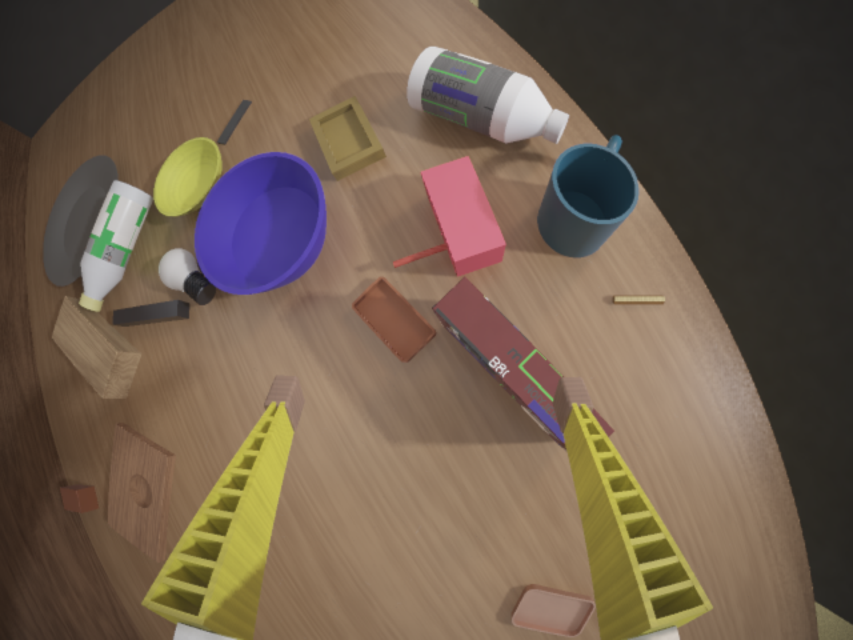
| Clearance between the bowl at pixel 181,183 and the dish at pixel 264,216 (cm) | 2.5 centimeters |
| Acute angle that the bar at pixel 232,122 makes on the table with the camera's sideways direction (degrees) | 67° |
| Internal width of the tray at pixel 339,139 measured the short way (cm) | 3.8 centimeters |
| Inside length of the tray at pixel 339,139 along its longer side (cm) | 6.3 centimeters |
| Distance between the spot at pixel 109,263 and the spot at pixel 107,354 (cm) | 10.3 centimeters |
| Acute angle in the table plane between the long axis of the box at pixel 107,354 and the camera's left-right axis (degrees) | 27° |
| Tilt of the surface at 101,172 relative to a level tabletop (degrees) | 21° |
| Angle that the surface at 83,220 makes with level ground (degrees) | 0° |
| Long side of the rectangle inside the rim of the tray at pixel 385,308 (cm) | 6.5 centimeters |
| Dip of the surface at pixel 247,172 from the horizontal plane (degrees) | 73° |
